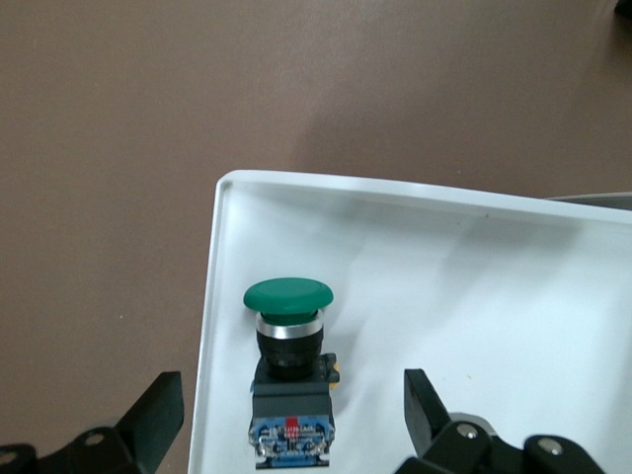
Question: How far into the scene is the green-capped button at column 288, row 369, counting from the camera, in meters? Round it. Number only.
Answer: 0.16

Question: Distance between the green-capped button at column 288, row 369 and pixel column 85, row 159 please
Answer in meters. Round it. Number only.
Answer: 0.20

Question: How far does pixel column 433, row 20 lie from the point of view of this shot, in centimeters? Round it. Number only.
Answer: 25

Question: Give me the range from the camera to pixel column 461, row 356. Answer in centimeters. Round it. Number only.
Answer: 21

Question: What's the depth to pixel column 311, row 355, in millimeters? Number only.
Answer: 165

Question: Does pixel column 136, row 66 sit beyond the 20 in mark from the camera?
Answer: Nope.

